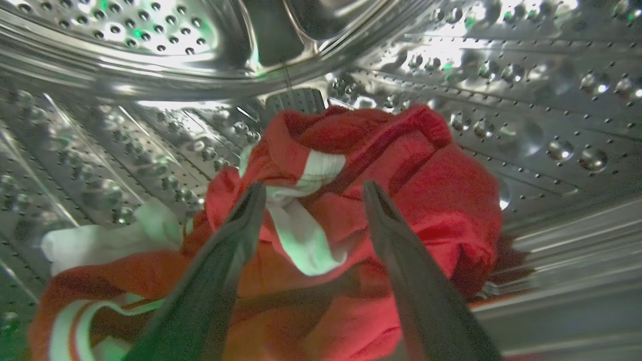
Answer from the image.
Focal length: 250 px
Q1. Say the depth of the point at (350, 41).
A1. approximately 302 mm

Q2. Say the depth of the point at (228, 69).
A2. approximately 307 mm

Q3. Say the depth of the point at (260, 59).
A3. approximately 309 mm

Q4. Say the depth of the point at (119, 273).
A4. approximately 124 mm

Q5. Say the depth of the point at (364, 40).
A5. approximately 297 mm

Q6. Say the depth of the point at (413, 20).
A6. approximately 271 mm

